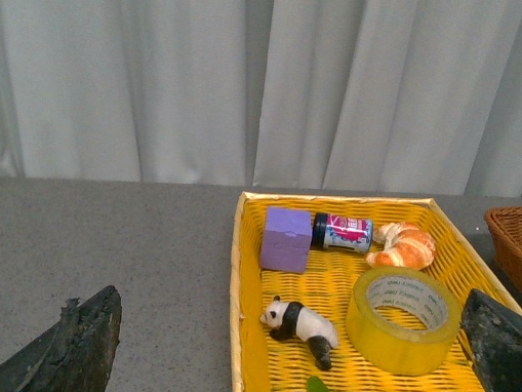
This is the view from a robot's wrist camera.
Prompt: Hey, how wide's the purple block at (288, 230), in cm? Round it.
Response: 6 cm

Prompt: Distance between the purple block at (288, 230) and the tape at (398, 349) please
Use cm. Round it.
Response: 18 cm

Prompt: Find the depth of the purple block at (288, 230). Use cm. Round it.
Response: 50 cm

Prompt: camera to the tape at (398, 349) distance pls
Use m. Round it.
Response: 0.39 m

